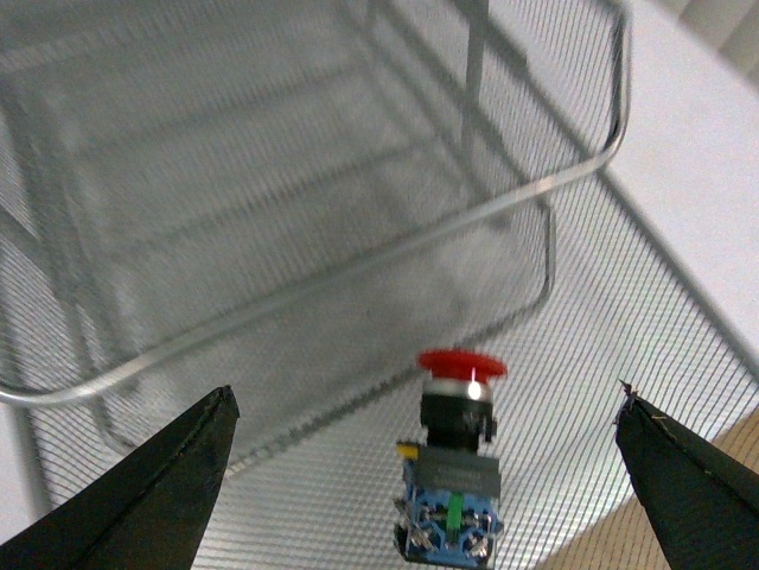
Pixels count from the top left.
Prompt: How far forward is the button located at column 457, row 476, measured from the fingertips along where the gripper points? Give it in centimeters. A rough figure will do.
Response: 3

Prompt: Shift the hand to face the button located at column 457, row 476: how much over and up or down? Give it in centimeters. A rough figure will do. Count right and up as positive.
Response: (2, -7)

